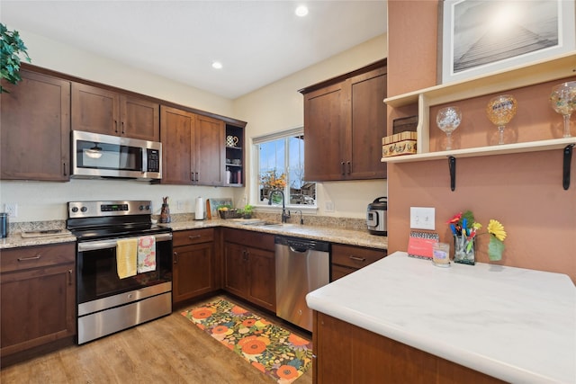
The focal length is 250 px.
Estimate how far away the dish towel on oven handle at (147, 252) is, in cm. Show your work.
Edges: (146, 235), (146, 272)
Physical size ≈ 35.4 cm
Apparent size = 272 - 235 = 37 px
Distance from the camera = focal length · physical size / apparent size = 250 · 35.4 / 37 = 239.2 cm
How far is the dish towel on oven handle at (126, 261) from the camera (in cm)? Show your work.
Edges: (126, 239), (126, 278)
Physical size ≈ 35.9 cm
Apparent size = 278 - 239 = 39 px
Distance from the camera = focal length · physical size / apparent size = 250 · 35.9 / 39 = 230.1 cm
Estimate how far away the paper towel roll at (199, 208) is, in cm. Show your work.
Edges: (200, 196), (199, 220)
Physical size ≈ 32.2 cm
Apparent size = √((200 - 199)² + (220 - 196)²) = 24 px
Distance from the camera = focal length · physical size / apparent size = 250 · 32.2 / 24 = 335.4 cm
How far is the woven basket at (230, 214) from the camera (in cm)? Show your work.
Edges: (219, 214), (242, 213)
Physical size ≈ 33.7 cm
Apparent size = √((242 - 219)² + (214 - 213)²) = 23 px
Distance from the camera = focal length · physical size / apparent size = 250 · 33.7 / 23 = 366.3 cm
